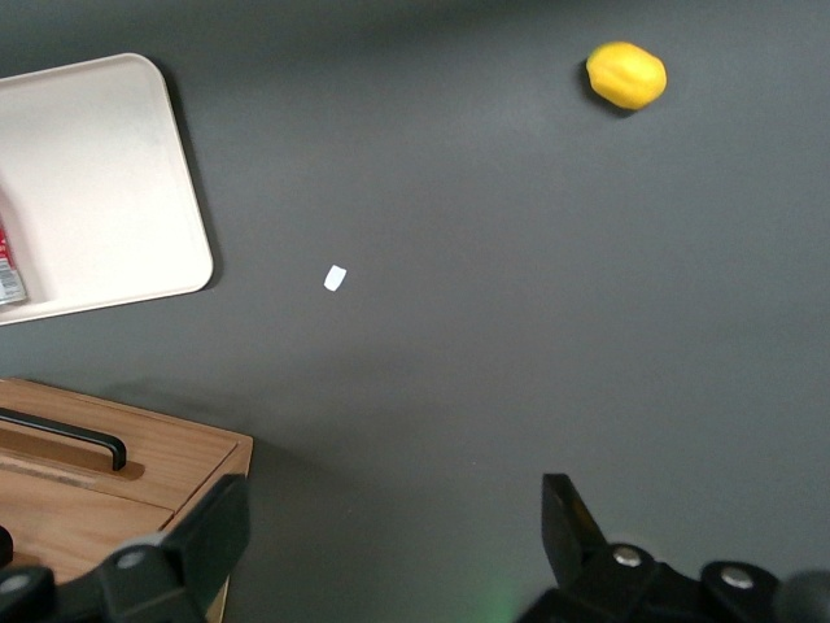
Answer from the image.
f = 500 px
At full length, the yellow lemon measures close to 79 mm.
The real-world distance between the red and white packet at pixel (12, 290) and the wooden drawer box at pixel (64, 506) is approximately 311 mm.
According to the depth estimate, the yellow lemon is 475 mm from the camera.
